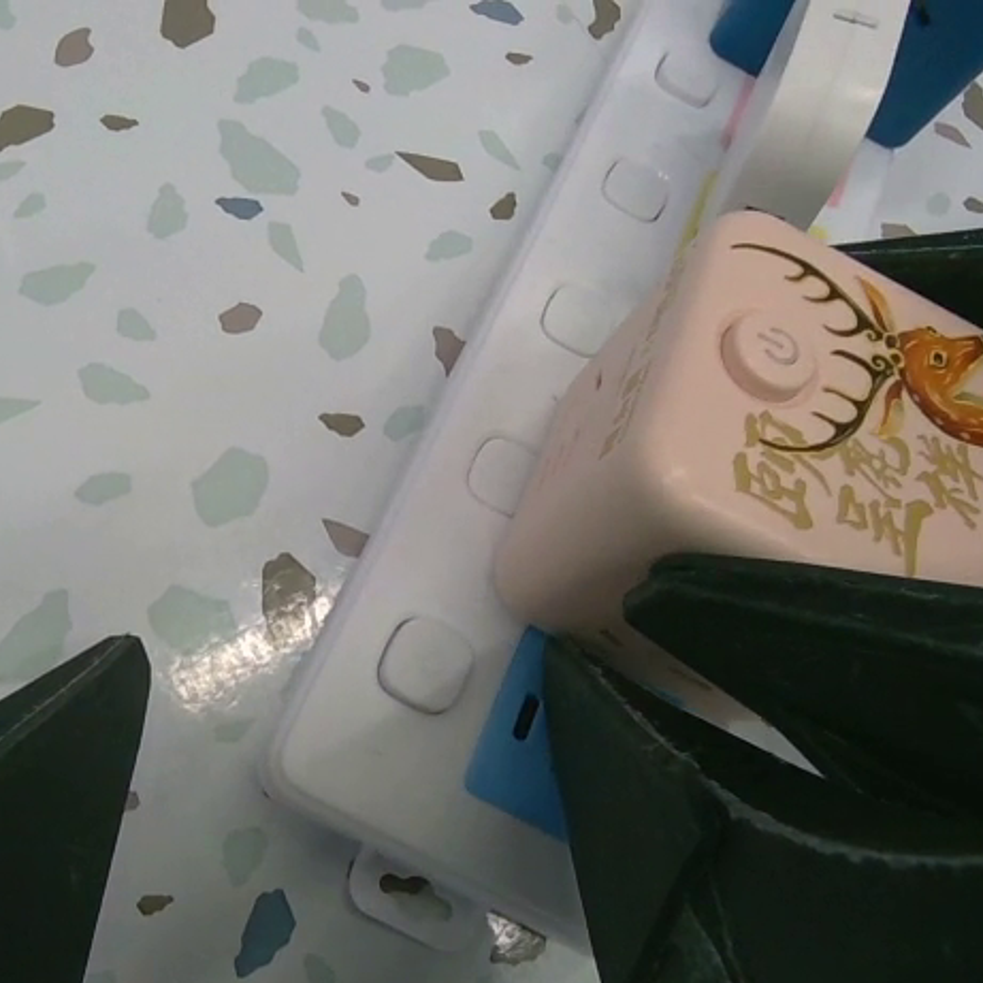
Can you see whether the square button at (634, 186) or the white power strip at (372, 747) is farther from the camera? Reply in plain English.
The square button, it's more distant.
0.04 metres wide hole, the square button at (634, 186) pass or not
yes
